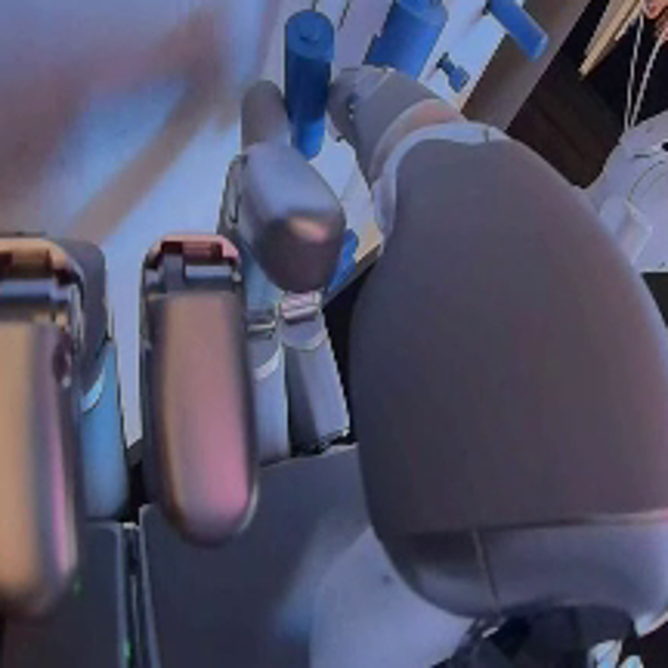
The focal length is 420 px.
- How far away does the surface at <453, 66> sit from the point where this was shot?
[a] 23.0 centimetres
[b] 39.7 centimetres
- [a] 23.0 centimetres
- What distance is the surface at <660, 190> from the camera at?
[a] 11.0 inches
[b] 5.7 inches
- [a] 11.0 inches
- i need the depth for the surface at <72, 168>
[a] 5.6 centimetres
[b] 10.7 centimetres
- [b] 10.7 centimetres
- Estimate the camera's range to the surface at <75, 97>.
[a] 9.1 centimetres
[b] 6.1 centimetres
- [a] 9.1 centimetres
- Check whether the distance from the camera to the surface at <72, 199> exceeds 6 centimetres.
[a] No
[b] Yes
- [b] Yes
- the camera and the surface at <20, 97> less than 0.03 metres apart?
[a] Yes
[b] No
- [b] No
